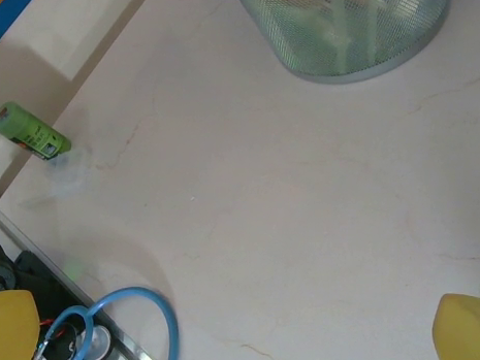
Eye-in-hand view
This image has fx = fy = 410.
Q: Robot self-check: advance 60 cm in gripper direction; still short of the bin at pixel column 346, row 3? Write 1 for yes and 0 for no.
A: 0
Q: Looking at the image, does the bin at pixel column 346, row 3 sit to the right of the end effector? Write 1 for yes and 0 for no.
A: 1
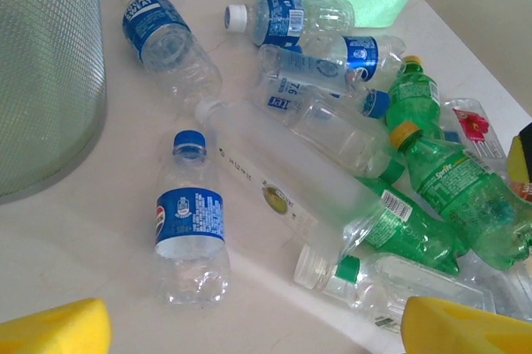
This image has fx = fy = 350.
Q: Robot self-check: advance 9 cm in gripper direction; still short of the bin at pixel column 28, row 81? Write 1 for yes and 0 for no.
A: 1
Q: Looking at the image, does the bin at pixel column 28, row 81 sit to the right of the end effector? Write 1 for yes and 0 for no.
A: 0
